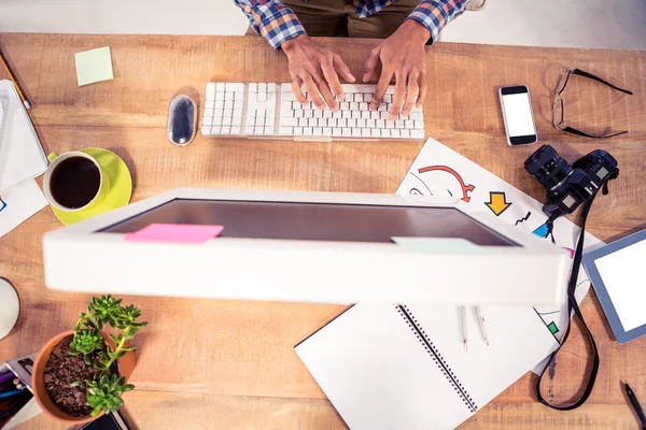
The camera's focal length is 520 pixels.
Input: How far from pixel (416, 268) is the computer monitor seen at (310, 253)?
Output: Straight line: 4.6 inches.
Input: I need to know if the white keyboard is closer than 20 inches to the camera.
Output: no
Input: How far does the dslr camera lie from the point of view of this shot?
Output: Around 36.9 inches.
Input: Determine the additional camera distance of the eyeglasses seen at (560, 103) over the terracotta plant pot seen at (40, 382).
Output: Close to 7.7 inches.
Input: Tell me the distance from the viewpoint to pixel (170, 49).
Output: The camera is 41.1 inches from pixel (170, 49).
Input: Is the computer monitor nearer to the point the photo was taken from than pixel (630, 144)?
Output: yes
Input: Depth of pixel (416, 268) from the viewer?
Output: Looks like 22.7 inches.
